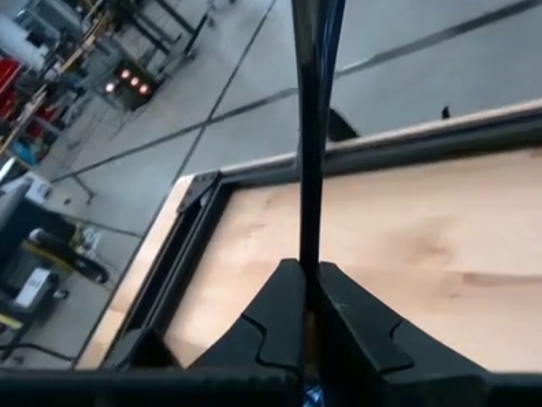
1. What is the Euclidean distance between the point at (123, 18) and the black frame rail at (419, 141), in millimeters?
4744 mm
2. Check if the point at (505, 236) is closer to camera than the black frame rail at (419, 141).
yes
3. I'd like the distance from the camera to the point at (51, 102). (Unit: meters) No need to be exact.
4.74 m
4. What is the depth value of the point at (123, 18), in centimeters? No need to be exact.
445 cm
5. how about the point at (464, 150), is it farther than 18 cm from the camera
yes
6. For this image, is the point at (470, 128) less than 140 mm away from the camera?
no
